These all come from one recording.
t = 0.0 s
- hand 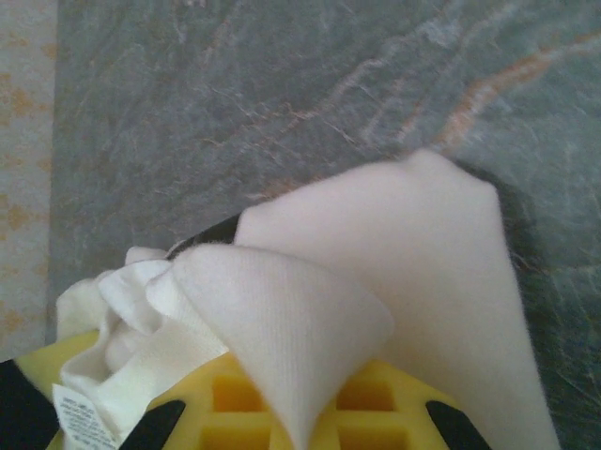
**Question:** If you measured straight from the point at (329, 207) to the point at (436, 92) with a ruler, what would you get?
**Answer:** 0.047 meters

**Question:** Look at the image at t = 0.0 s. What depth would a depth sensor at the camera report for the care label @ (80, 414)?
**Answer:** 0.120 meters

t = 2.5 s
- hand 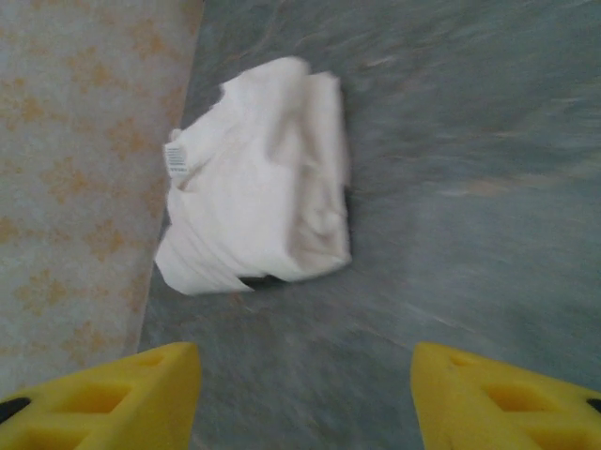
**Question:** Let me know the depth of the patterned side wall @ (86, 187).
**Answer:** 0.474 meters

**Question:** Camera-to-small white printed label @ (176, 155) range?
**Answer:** 0.318 meters

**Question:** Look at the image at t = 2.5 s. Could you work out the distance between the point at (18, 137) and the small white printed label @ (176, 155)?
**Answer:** 0.240 meters

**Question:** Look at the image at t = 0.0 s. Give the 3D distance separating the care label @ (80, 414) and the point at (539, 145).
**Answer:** 0.159 meters

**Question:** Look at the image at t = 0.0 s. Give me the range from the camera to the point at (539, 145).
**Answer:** 0.092 meters

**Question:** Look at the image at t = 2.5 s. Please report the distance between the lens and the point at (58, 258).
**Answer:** 0.460 meters

